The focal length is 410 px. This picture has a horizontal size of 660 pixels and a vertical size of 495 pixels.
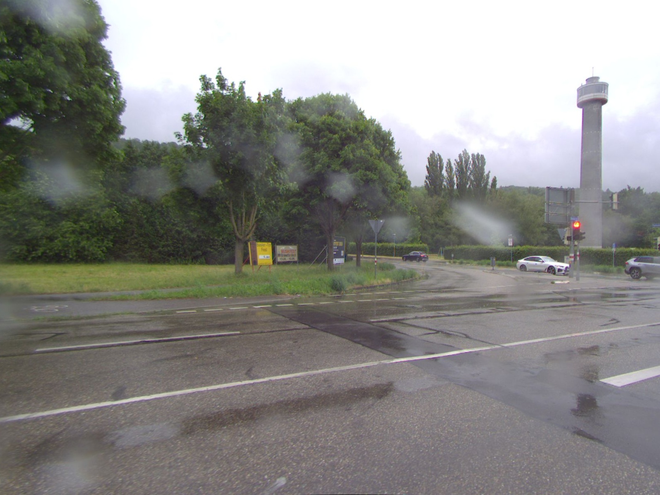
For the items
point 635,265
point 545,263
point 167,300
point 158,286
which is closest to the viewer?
point 167,300

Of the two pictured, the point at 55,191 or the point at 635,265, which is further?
the point at 55,191

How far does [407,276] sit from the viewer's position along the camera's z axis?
22.2m

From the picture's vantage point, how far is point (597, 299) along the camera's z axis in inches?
503

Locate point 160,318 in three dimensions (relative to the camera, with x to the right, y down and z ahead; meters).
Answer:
(-5.15, 2.08, 12.75)

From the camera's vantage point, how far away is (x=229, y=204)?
19106 millimetres

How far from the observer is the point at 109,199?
1589 inches

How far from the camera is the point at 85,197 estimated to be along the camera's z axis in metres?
38.8

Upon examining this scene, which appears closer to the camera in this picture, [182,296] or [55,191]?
[182,296]

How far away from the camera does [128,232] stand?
4057 centimetres

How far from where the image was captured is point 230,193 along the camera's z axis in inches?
746

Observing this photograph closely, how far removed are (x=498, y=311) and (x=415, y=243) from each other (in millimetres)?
68597

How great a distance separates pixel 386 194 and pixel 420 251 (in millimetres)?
38911

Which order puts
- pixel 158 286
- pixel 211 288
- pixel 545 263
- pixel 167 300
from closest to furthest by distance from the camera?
1. pixel 167 300
2. pixel 211 288
3. pixel 158 286
4. pixel 545 263

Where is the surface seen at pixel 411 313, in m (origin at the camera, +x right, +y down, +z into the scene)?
(2.00, 1.55, 9.84)

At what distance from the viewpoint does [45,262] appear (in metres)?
34.6

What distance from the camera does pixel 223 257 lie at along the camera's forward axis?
43.7 metres

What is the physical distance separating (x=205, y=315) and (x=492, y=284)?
503 inches

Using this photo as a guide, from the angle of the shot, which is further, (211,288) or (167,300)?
(211,288)

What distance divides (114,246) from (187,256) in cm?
645

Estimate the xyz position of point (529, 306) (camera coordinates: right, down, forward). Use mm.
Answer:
(5521, 1575, 10894)

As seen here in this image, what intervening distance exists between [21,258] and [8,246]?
1.63 m

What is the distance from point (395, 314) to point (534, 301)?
536cm
